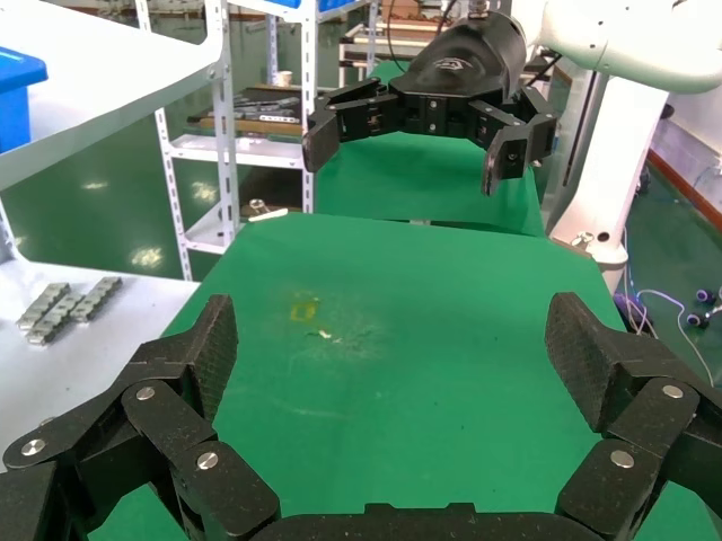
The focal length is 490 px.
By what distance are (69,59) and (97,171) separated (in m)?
2.946

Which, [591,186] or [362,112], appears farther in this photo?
[591,186]

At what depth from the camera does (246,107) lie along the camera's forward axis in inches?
68.91

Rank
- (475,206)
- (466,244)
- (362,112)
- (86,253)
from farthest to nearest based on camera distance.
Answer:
(86,253) > (475,206) > (466,244) > (362,112)

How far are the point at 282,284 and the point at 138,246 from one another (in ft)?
6.491

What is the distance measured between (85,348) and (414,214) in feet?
3.576

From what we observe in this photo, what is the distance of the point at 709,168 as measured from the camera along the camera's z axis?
345.4cm

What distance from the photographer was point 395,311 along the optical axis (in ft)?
2.208

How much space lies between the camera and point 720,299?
8.321 ft

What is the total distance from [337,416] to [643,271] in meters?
2.780

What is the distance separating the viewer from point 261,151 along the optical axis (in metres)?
1.562

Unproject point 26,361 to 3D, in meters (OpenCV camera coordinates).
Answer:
(-0.502, 0.136, 0.723)

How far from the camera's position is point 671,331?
7.586 ft

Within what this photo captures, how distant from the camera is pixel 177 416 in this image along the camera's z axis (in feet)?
0.322

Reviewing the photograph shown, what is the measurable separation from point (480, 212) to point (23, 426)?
1.287m

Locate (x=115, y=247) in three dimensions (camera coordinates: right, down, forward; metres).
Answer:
(-1.209, -0.114, 2.396)

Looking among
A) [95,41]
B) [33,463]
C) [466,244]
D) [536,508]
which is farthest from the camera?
[466,244]

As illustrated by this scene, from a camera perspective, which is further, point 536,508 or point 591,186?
point 591,186

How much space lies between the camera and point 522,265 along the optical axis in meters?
0.800

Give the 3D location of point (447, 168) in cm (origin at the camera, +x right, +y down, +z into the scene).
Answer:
(26.3, -31.2, 150.6)

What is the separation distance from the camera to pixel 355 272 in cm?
75.2

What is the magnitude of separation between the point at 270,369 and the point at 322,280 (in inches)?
7.71

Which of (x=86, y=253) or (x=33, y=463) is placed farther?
(x=86, y=253)
